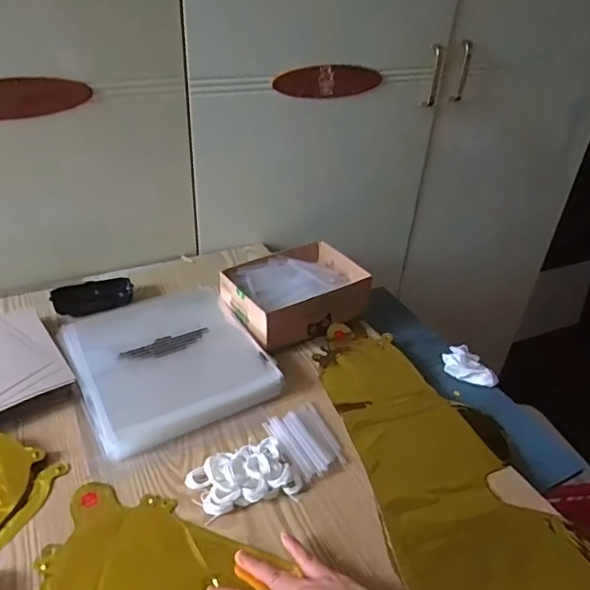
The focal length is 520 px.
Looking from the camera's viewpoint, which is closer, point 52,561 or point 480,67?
point 52,561

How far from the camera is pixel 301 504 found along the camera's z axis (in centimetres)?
51.7

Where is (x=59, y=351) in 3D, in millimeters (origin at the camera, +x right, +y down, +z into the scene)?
(-295, 71, 646)

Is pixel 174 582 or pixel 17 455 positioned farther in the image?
pixel 17 455

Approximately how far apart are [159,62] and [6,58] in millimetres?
381

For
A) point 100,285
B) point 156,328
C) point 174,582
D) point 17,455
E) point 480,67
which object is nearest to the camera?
point 174,582

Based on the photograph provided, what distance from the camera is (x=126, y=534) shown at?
0.480 m

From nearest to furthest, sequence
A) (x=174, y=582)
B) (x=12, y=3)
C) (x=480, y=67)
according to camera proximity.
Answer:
1. (x=174, y=582)
2. (x=480, y=67)
3. (x=12, y=3)

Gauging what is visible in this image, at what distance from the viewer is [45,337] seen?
26.18 inches

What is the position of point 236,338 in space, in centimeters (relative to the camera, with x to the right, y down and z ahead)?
(-7.7, 5.8, 68.0)

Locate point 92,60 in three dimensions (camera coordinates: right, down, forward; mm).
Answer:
(-578, -670, 1475)

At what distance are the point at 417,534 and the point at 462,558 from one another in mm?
44

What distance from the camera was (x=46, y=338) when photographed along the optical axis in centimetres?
66.4

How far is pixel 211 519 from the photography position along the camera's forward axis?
501 mm

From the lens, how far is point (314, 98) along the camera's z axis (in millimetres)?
861

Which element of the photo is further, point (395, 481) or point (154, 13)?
point (154, 13)

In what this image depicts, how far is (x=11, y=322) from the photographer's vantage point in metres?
0.688

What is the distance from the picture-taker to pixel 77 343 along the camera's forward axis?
2.148 feet

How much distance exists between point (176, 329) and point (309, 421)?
0.221 meters

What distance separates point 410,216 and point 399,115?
0.222 metres

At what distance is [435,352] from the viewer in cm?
73.9

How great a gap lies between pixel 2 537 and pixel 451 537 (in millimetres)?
417

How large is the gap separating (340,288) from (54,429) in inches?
15.82
